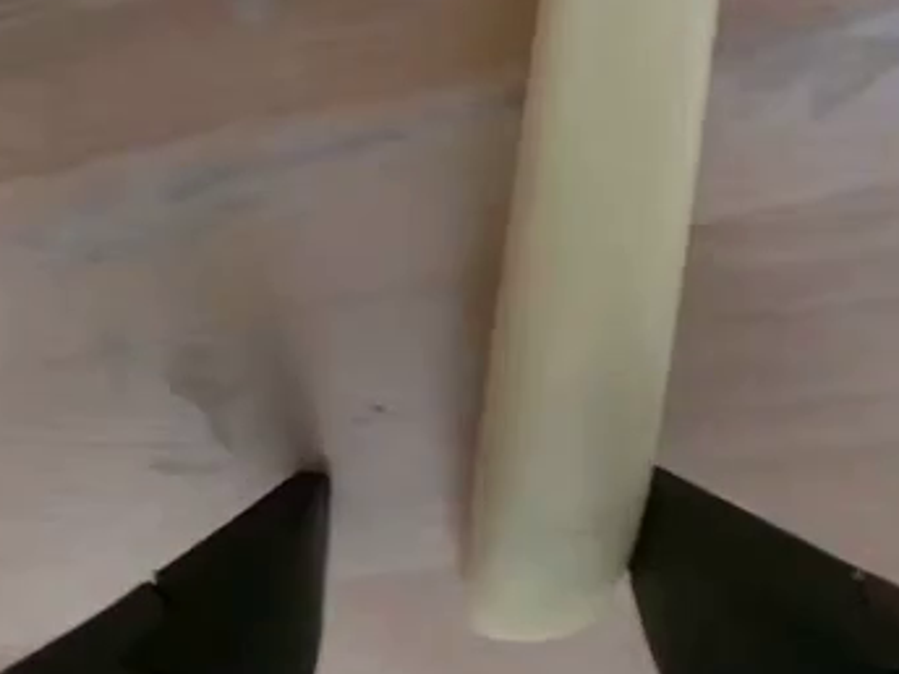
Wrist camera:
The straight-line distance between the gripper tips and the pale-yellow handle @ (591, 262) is 3.9 centimeters.
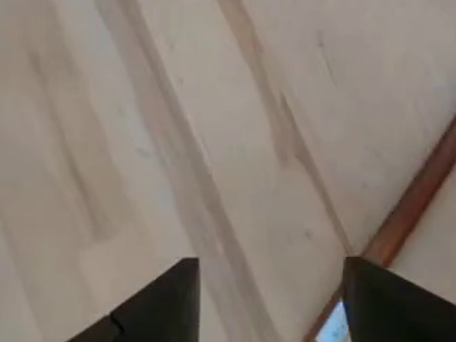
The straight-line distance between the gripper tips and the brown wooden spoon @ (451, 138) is 11.1 centimeters.
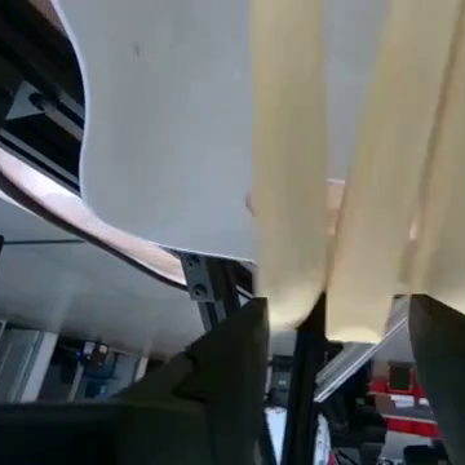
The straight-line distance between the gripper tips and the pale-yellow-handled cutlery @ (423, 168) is 4.2 centimeters.
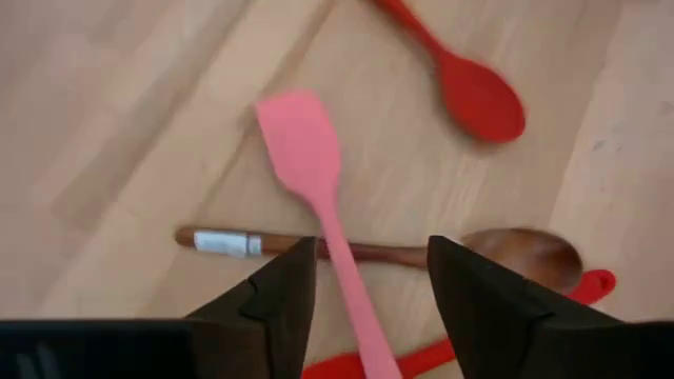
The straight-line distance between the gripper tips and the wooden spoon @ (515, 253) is 12.2 centimeters.
